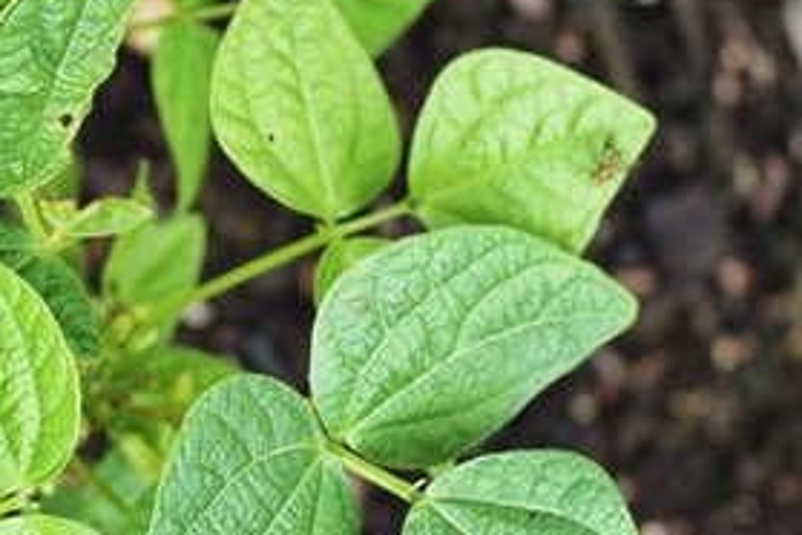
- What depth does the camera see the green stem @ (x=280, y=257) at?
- 528 millimetres
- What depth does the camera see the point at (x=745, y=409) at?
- 771 millimetres
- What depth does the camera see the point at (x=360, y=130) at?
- 517 millimetres
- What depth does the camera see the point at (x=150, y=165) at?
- 707 millimetres
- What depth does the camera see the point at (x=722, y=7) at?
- 778 millimetres
